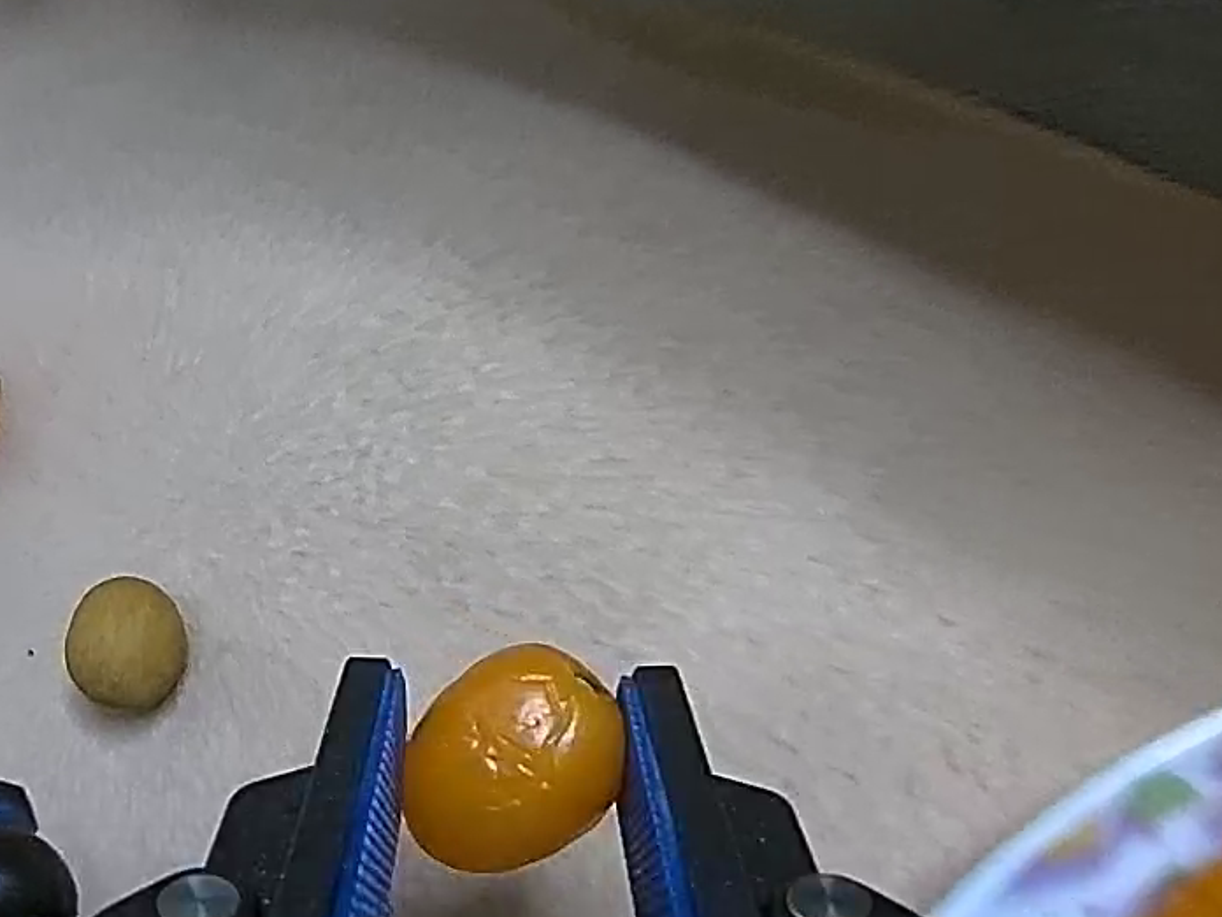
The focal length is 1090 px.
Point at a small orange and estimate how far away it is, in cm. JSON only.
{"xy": [513, 759], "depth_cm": 11.4}
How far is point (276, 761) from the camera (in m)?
0.198
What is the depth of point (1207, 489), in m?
0.155
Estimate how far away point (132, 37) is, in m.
0.288
